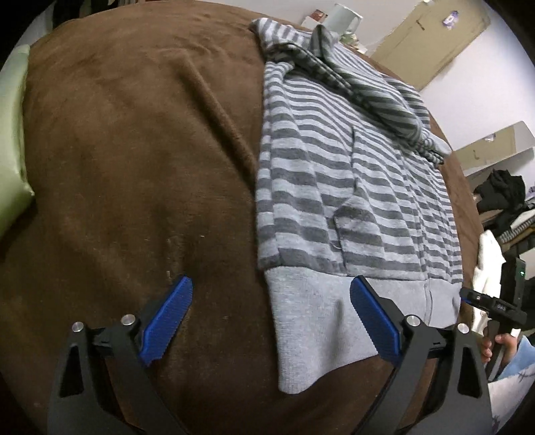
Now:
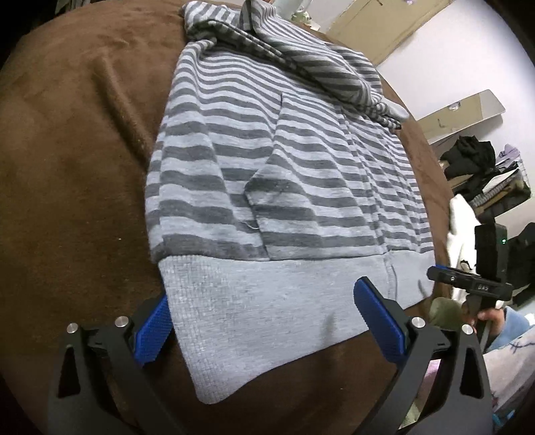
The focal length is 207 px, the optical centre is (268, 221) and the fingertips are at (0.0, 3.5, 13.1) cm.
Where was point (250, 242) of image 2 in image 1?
[335, 259]
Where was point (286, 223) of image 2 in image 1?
[362, 246]
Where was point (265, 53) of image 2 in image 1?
[336, 84]
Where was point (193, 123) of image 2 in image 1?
[300, 150]
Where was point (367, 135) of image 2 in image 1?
[417, 171]
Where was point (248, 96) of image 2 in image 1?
[329, 127]
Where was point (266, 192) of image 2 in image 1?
[351, 218]
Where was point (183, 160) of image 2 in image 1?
[291, 183]
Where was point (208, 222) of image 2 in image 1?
[311, 240]
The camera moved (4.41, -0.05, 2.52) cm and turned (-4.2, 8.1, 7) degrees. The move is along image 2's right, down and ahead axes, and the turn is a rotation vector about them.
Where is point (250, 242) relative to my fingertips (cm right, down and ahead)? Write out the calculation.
Match in image 1: (335, 259)
Lens distortion: too large to triangulate
Estimated depth ≈ 13.1 cm
Right of the camera = (x − centre x) × depth ÷ focal length = (250 − 268) × 13.1 ÷ 207 = -1.1 cm
Down from the camera = (y − centre y) × depth ÷ focal length = (242 − 221) × 13.1 ÷ 207 = 1.3 cm
Offset = (right, down, depth) − fingertips = (-1.1, 1.3, 13.1) − (0.0, 3.5, 13.1) = (-1.1, -2.2, 0.0) cm
Would the fingertips close on that exact spot? no
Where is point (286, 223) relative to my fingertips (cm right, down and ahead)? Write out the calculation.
Match in image 1: (362, 246)
Lens distortion: too large to triangulate
Estimated depth ≈ 14.3 cm
Right of the camera = (x − centre x) × depth ÷ focal length = (286 − 268) × 14.3 ÷ 207 = 1.2 cm
Down from the camera = (y − centre y) × depth ÷ focal length = (223 − 221) × 14.3 ÷ 207 = 0.1 cm
Offset = (right, down, depth) − fingertips = (1.2, 0.1, 14.3) − (0.0, 3.5, 13.1) = (1.2, -3.4, 1.2) cm
Would the fingertips close on that exact spot? no
